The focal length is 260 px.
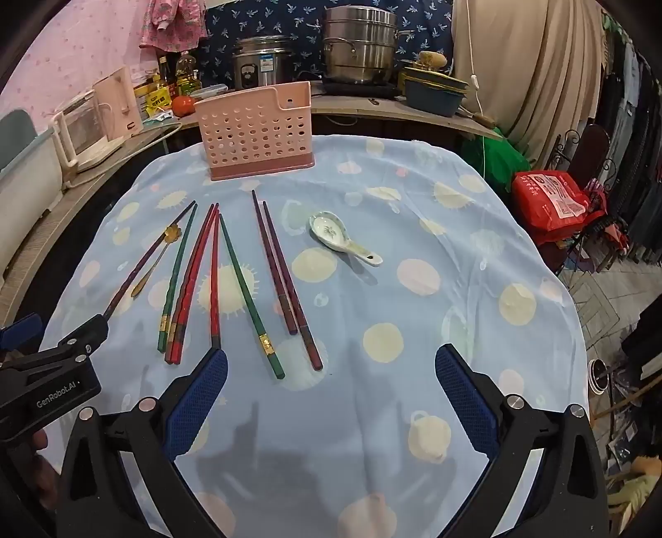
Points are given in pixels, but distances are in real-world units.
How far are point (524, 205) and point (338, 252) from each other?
88.4 centimetres

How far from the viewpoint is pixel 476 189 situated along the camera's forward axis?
0.364 metres

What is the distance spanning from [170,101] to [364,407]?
1.149 meters

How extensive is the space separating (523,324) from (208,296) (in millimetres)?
323

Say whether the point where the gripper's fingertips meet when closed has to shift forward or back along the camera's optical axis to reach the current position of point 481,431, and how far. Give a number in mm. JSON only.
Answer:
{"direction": "back", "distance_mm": 65}

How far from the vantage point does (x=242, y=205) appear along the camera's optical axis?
1.091ft

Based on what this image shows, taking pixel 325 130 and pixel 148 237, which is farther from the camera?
pixel 325 130

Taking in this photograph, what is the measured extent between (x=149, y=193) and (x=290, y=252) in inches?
13.41

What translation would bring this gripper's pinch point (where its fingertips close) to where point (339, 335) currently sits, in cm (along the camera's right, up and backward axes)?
(0.5, -1.1, -8.5)

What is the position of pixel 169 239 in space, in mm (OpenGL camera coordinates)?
(-218, 52, -291)

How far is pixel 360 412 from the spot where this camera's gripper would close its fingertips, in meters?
0.078

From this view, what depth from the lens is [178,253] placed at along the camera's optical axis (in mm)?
275

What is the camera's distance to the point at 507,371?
0.594 feet

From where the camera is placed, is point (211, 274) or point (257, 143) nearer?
point (211, 274)

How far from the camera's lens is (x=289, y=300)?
236mm

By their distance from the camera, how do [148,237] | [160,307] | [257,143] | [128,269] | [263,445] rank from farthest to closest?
[257,143]
[148,237]
[128,269]
[160,307]
[263,445]

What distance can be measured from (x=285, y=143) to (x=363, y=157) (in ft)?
0.461

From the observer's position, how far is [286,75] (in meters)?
0.782

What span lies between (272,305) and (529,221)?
0.960 meters

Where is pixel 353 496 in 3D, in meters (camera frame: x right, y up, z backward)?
(0.014, -0.152, -0.130)

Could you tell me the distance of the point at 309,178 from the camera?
37.1 cm

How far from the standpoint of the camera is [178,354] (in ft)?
0.633

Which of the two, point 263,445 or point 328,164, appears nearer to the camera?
point 263,445

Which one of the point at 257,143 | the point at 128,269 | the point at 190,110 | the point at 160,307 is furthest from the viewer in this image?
the point at 190,110

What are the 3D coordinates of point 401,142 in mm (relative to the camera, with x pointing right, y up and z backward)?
(131, 258, -425)

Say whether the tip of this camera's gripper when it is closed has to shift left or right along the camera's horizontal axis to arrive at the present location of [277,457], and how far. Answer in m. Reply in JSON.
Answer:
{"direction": "left", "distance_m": 0.041}

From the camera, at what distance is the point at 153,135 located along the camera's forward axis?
0.491 metres
